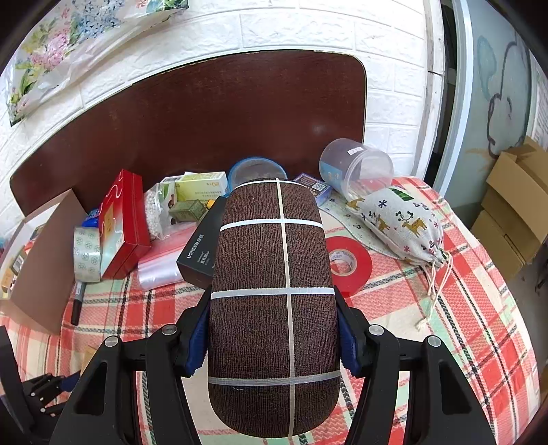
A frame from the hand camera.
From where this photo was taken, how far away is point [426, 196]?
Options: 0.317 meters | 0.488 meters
0.317 meters

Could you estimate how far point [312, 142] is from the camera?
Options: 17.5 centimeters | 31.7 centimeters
31.7 centimeters

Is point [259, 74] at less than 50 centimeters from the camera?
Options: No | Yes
Yes

